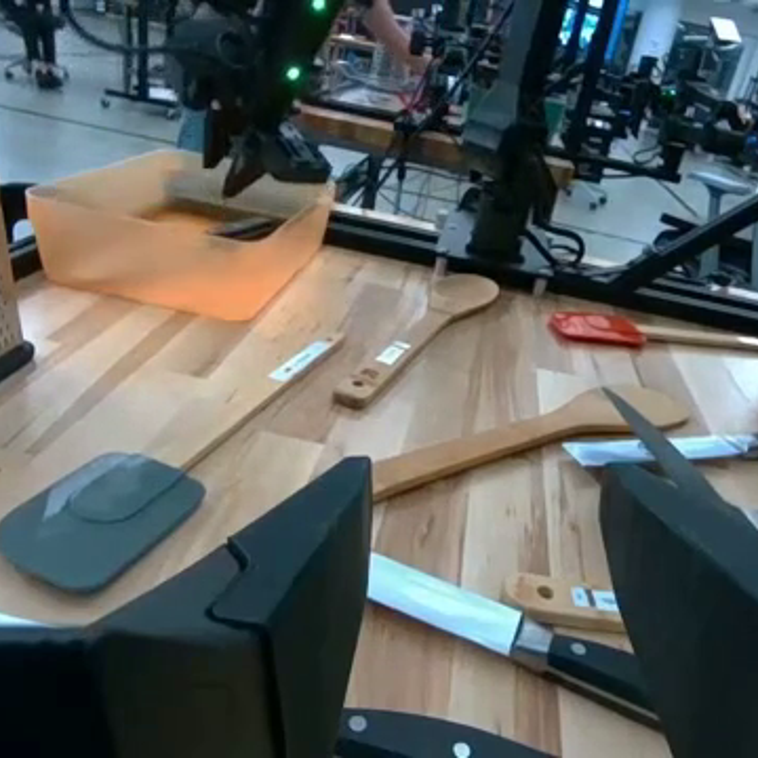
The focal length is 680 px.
Is the pale wooden utensil handle seen at (365, 386) at a larger or smaller distance from the camera than the blade seen at (472, 617)? Say farther or closer.
=> farther
Given that the pale wooden utensil handle seen at (365, 386) won't move, must the knife seen at (584, 664) go left or right to reach it?
=> left
In the image, is the knife seen at (584, 664) down or up with respect to the pale wooden utensil handle seen at (365, 386)?
=> down
Gripper should close in on the blade seen at (472, 617). Down or up in the image?
=> down
Moving the gripper 7.5 cm ahead, are its fingertips carried past the knife seen at (584, 664)? (yes/no)
=> no
